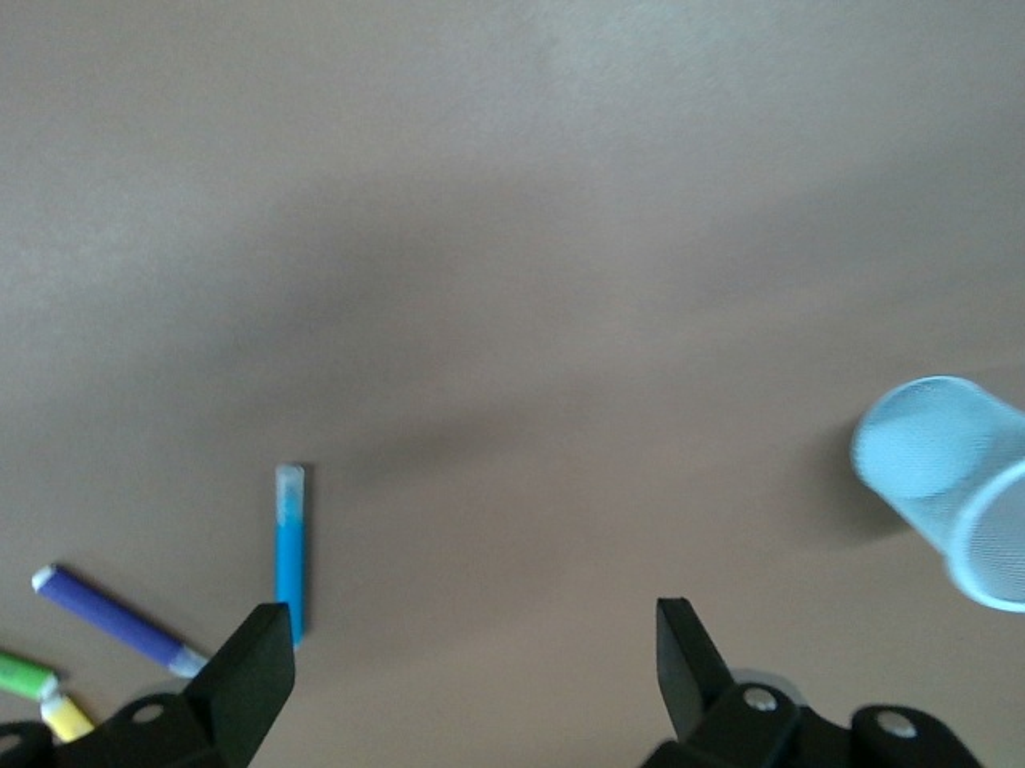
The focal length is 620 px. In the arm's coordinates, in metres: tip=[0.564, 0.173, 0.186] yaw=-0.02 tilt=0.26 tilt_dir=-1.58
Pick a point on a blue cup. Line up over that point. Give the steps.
Blue cup: at (937, 447)
Spot straight below the gripper: (491, 367)
Offset right in the picture ~ 0.226 m
Offset up in the picture ~ -0.028 m
Picture right, in the arm's axes = (cos(yaw), sin(yaw)) = (cos(-0.02), sin(-0.02)) = (1.000, -0.020)
Picture up, in the arm's axes = (-sin(yaw), cos(yaw)) = (0.020, 1.000)
Move = offset right * picture right + offset up * picture up = 0.226 * (1.000, -0.020) + (-0.028) * (0.020, 1.000) = (0.225, -0.033) m
Target = tip + move = (0.564, 0.173) + (0.225, -0.033) = (0.789, 0.140) m
Distance to move = sqrt(0.225**2 + (-0.033)**2) = 0.227 m
Lined up already (within 0.02 m)? 0.227 >= 0.02, so no
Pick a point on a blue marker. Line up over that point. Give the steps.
Blue marker: at (290, 559)
Spot straight below the gripper: (491, 367)
Offset right in the picture ~ -0.125 m
Offset up in the picture ~ -0.120 m
Picture right, in the arm's axes = (cos(yaw), sin(yaw)) = (cos(-0.02), sin(-0.02)) = (1.000, -0.020)
Picture up, in the arm's axes = (-sin(yaw), cos(yaw)) = (0.020, 1.000)
Move = offset right * picture right + offset up * picture up = -0.125 * (1.000, -0.020) + (-0.120) * (0.020, 1.000) = (-0.127, -0.117) m
Target = tip + move = (0.564, 0.173) + (-0.127, -0.117) = (0.437, 0.056) m
Distance to move = sqrt((-0.127)**2 + (-0.117)**2) = 0.173 m
Lined up already (within 0.02 m)? 0.173 >= 0.02, so no
